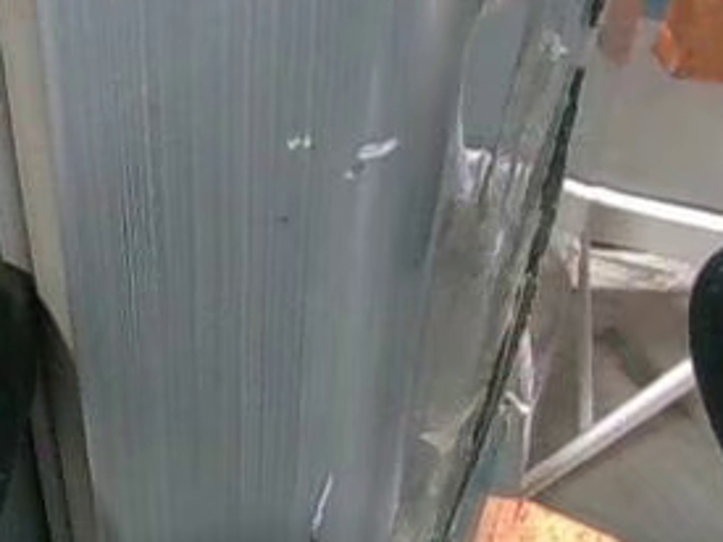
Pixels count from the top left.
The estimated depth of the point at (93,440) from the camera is 102 millimeters.
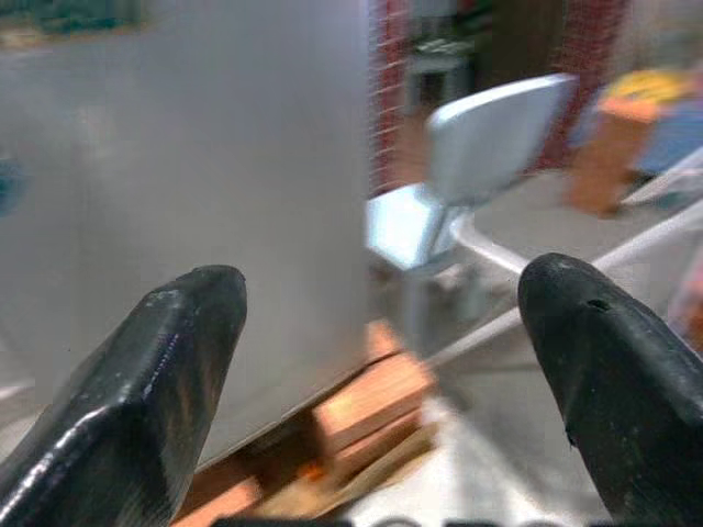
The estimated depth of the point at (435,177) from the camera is 777 millimeters.
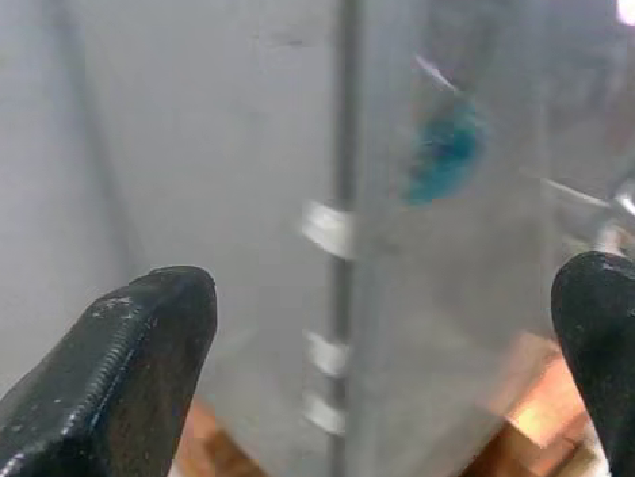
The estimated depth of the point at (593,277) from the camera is 88 millimeters.
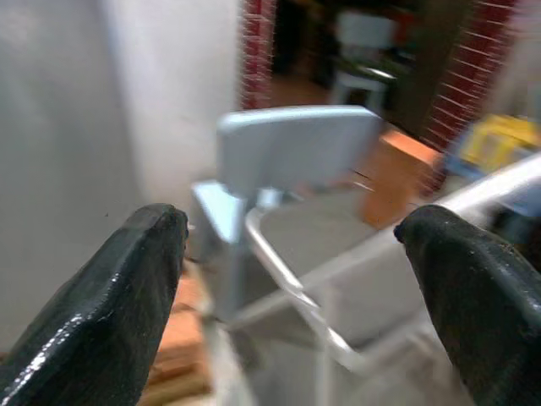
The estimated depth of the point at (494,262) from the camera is 67 millimeters.
